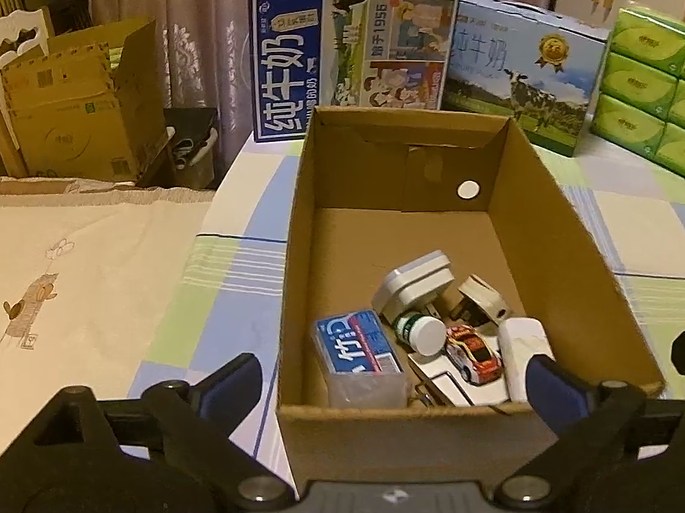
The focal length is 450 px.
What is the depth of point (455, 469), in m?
0.241
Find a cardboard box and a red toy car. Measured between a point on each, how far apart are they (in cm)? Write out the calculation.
Cardboard box: pixel (380, 176), depth ≈ 49.0 cm
Red toy car: pixel (467, 350), depth ≈ 34.4 cm
Gap across the image ≈ 17.5 cm
Depth gap = 49.0 − 34.4 = 14.6 cm
Straight-line distance = √(gap across the image² + depth gap²) = √(17.5² + 14.6²) = 22.8 cm
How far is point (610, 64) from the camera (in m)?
0.663
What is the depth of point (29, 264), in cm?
74.8
